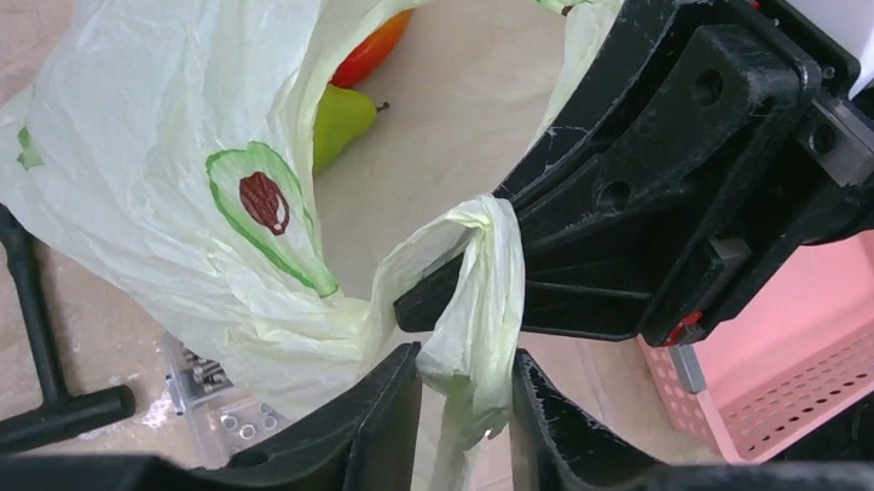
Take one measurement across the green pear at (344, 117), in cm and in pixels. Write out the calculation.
Real span ≈ 5.3 cm
Endpoints: (329, 164), (354, 91)
Span in the image = sqrt((354 - 329)^2 + (164 - 91)^2) = 77 px
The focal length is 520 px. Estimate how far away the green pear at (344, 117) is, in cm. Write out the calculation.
Depth = focal length * real span / span in the image = 520 * 5.3 / 77 = 35.8 cm
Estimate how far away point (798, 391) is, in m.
0.421
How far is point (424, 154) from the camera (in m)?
0.400
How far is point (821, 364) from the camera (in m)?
0.451
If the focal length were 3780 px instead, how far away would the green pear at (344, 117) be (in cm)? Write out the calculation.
Depth = focal length * real span / span in the image = 3780 * 5.3 / 77 = 260.2 cm
